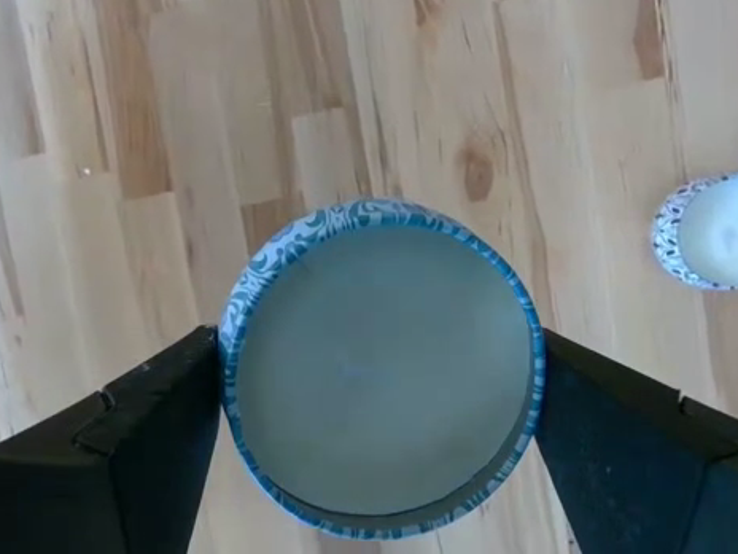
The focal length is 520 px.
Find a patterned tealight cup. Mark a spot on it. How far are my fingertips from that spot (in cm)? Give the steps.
Where the fingertips would meet: pixel (373, 362), depth ~ 11.0 cm
Patterned tealight cup: pixel (384, 354), depth ~ 9.8 cm
Forward = object depth - fingertip depth = 9.8 - 11.0 = -1.2 cm
Right of the fingertips ~ 0.1 cm
Down from the fingertips ~ -0.4 cm
Straight-line distance = sqrt(forward**2 + right**2 + down**2) = sqrt((-1.2)**2 + 0.1**2 + (-0.4)**2) = 1.3 cm
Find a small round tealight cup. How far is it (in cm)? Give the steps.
Location: (727, 218)
Edge pixels: (726, 175), (726, 290)
Span in pixels = 290 - 175 = 115 px
Physical span ~ 6.0 cm
Depth = focal length * physical span / span in pixels = 520 * 6.0 / 115 = 27.1 cm
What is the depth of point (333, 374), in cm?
9.7
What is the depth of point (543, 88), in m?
0.306
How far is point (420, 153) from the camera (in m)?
0.322
